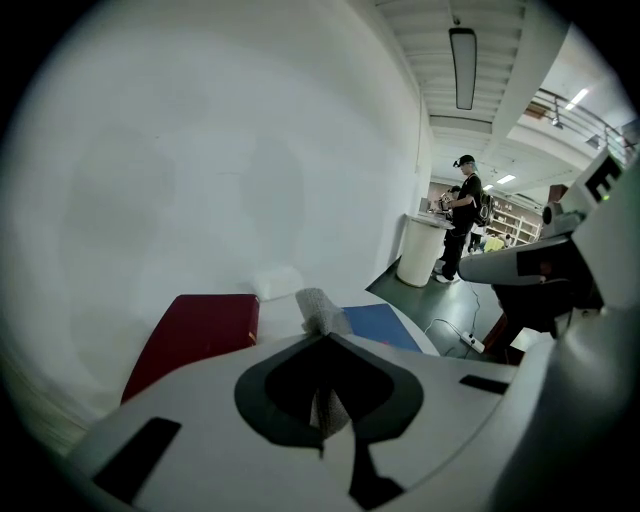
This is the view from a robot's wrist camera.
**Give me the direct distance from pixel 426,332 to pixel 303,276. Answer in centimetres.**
113.9 cm

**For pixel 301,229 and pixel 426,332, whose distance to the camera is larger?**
Pixel 426,332

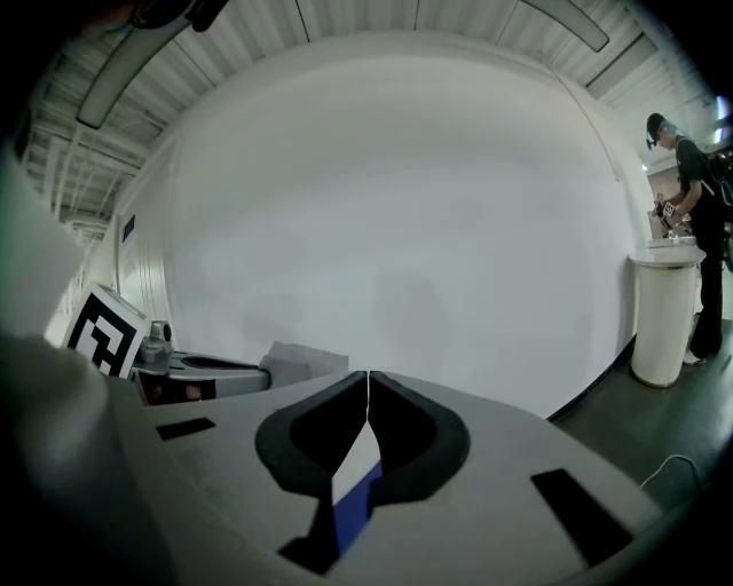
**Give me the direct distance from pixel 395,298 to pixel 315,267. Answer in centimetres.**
27.7 cm

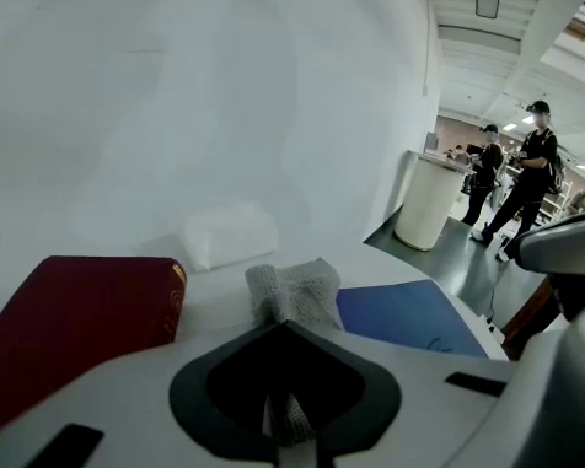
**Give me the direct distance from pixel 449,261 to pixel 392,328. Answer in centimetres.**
186.3 cm

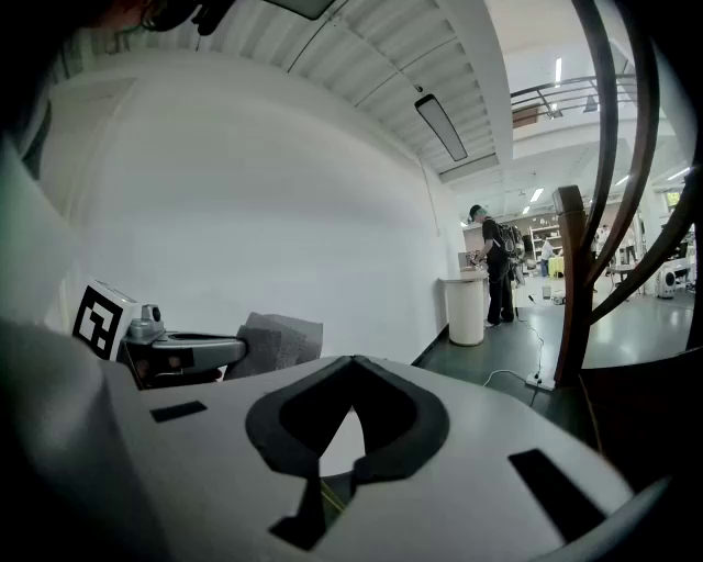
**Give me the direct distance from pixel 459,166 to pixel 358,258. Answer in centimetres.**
326.9 cm

